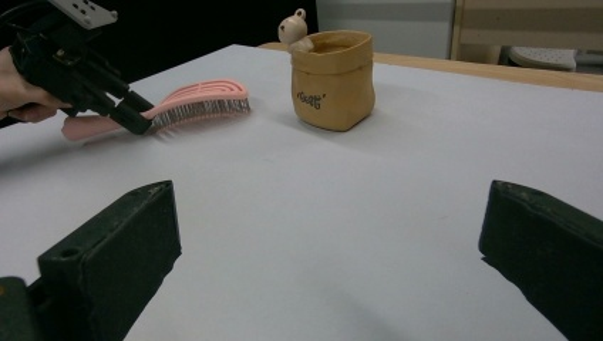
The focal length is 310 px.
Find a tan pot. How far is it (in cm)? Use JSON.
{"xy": [332, 70], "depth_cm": 26.5}
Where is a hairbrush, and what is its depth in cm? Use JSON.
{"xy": [206, 100], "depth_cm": 35.9}
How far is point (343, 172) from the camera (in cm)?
24.8
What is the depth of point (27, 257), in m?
0.230
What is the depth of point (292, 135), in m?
0.311
